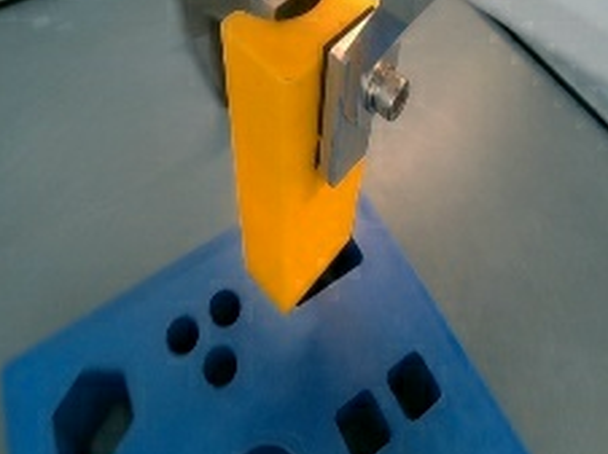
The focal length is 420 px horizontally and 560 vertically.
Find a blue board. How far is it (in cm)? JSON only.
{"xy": [364, 396], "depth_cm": 22.8}
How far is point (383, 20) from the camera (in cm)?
10.6
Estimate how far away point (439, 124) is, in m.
0.374
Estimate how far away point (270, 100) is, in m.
0.119
